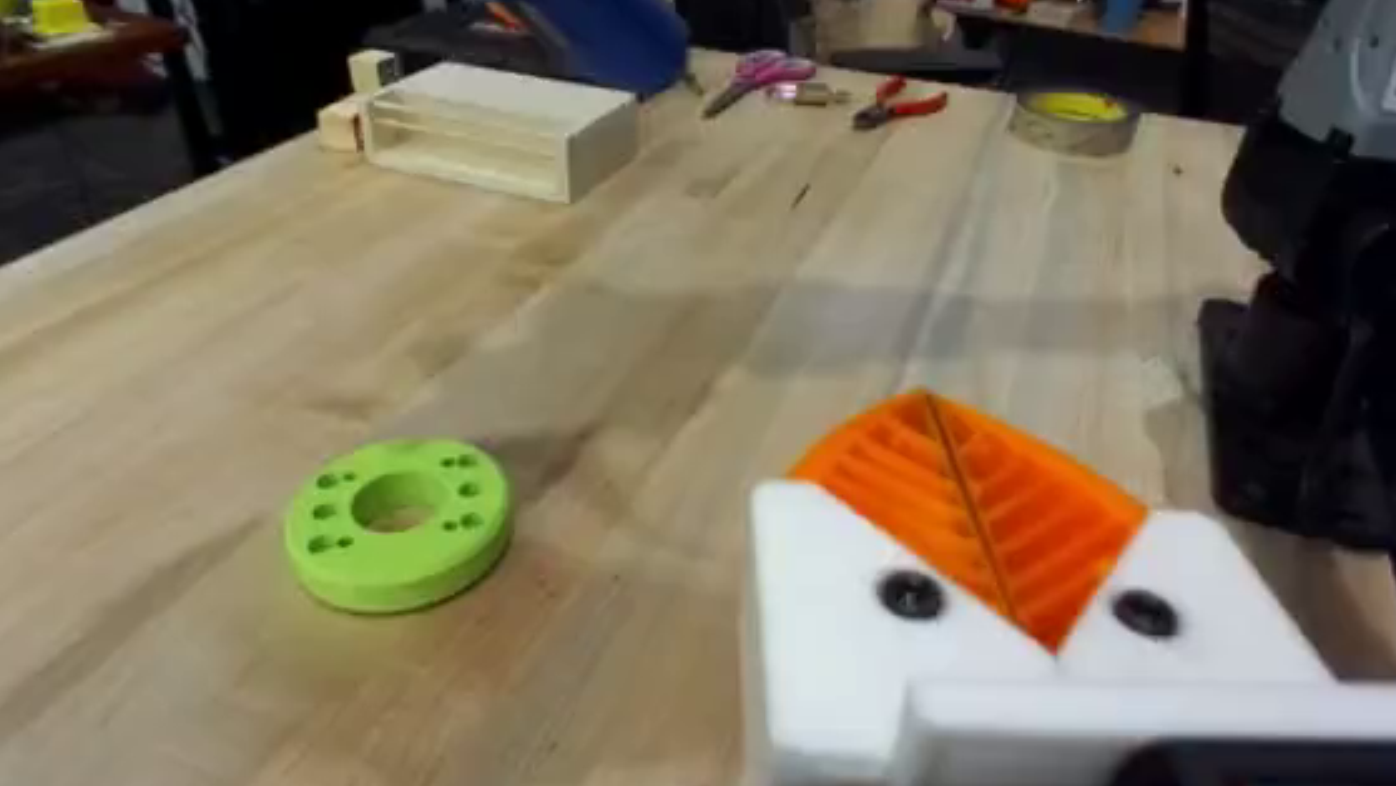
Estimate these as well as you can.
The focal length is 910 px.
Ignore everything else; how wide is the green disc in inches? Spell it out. Three inches.
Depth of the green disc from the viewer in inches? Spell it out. Sixteen inches.
